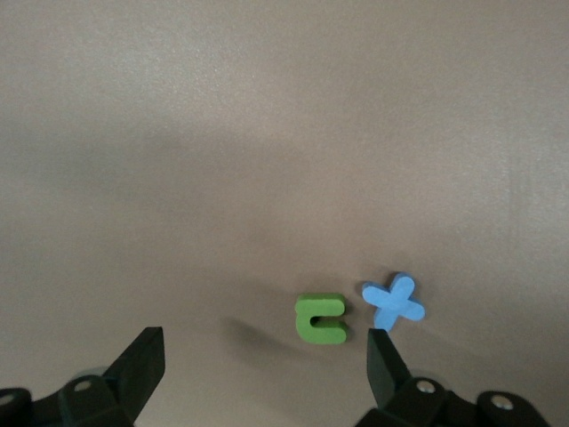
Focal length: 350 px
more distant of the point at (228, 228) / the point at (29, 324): the point at (29, 324)
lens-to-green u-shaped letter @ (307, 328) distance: 16.9 cm
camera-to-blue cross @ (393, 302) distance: 16.0 cm
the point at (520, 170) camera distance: 15.0 cm
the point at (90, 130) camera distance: 18.1 cm
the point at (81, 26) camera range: 17.4 cm
